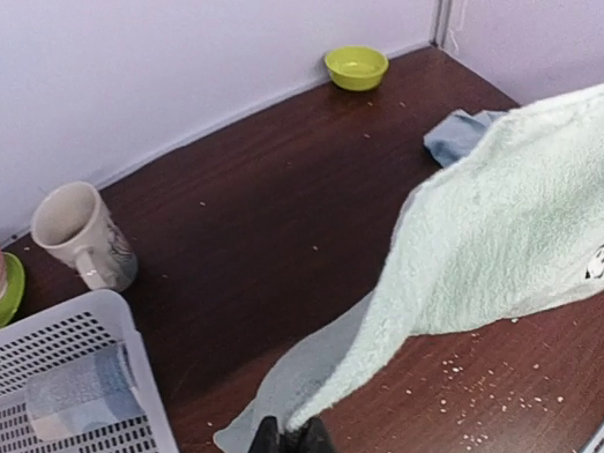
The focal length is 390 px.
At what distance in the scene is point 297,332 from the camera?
1.430 ft

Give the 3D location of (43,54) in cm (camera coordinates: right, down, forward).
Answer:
(-34.4, -23.3, 40.7)

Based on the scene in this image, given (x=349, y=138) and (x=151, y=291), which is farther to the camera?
(x=349, y=138)

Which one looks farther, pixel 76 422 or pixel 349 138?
pixel 349 138

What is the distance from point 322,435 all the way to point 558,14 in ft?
2.57

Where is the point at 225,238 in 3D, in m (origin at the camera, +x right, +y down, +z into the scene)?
(-0.102, 0.016, 0.513)

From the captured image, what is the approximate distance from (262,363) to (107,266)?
21.5 centimetres

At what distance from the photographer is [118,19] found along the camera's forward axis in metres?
0.44

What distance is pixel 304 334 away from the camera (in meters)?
0.43

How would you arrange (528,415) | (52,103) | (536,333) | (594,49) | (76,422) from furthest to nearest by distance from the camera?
(594,49), (52,103), (536,333), (528,415), (76,422)

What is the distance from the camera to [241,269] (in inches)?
19.11

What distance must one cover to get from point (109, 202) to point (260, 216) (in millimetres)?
252

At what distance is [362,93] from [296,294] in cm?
40.8

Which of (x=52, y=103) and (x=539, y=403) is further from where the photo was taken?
(x=52, y=103)

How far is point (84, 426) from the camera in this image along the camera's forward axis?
1.098ft

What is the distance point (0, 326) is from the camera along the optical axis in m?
0.43

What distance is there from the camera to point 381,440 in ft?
1.18

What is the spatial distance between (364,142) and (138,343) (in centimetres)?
44.5

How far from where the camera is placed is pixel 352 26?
2.206 ft

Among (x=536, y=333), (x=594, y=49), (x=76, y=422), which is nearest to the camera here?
(x=76, y=422)

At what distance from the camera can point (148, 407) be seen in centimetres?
29.4

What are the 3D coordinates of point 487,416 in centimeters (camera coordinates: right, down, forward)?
(20.8, 20.9, 36.3)

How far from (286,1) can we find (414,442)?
647mm
